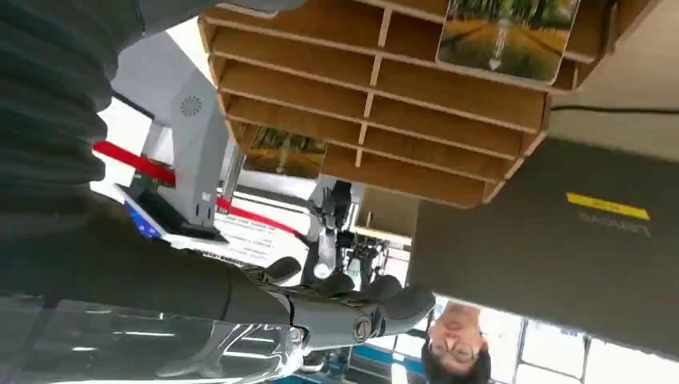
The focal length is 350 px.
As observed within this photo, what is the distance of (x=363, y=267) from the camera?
4.49 meters

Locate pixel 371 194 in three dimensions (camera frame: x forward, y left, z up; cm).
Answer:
(276.3, -25.0, 0.0)

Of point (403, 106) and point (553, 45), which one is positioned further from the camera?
point (403, 106)

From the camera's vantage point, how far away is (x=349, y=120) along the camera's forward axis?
231 mm

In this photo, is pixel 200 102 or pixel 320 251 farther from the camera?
pixel 320 251

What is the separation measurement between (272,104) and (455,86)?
0.13m

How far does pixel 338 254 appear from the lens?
2036 millimetres

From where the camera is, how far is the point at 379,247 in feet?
15.12

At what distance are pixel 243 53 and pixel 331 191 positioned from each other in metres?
1.91

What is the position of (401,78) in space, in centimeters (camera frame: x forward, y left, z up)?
(20.9, -3.7, 7.1)

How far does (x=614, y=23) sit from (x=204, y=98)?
1491mm

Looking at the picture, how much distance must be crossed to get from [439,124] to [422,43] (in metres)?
0.06

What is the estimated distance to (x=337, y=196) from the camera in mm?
2160

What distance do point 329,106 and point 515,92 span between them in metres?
0.12

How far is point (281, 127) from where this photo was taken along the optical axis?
10.06 inches

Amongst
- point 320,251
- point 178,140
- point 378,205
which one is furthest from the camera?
point 378,205

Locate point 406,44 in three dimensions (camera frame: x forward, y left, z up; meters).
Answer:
(0.188, -0.036, 0.082)

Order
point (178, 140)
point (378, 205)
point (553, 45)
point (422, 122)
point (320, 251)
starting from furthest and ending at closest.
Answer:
point (378, 205)
point (320, 251)
point (178, 140)
point (422, 122)
point (553, 45)

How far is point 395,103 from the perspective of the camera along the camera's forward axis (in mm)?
233

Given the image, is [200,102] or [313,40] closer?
[313,40]

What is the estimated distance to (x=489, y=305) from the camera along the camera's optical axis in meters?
0.25

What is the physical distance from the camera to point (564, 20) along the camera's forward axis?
0.16m

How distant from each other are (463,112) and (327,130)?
0.311ft
